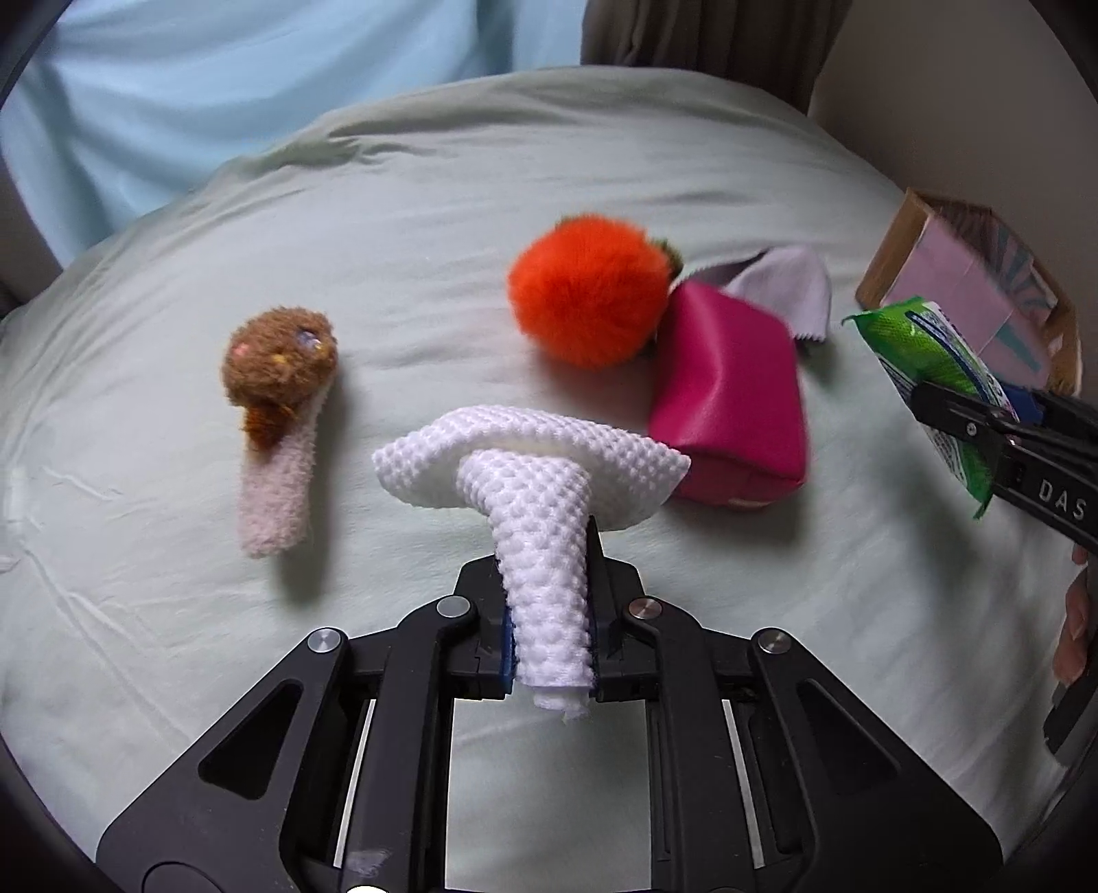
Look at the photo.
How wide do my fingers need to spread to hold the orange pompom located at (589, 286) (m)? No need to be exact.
roughly 0.07 metres
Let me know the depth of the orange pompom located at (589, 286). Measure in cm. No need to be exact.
Around 17 centimetres.
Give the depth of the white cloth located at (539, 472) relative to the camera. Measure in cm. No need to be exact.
The camera is 10 centimetres from the white cloth located at (539, 472).
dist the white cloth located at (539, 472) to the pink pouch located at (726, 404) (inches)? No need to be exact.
It comes to 3 inches.
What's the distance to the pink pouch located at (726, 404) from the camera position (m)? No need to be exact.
About 0.15 metres.
